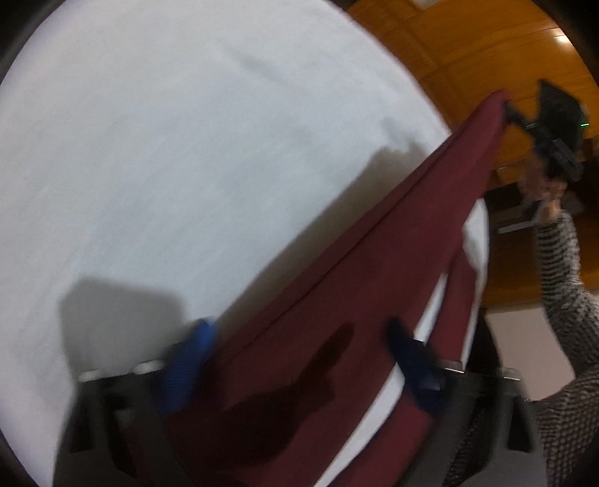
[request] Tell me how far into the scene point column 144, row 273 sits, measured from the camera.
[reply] Approx. 121 millimetres
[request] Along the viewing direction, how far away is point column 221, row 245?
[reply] Approx. 151 millimetres
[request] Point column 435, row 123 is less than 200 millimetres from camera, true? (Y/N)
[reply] N
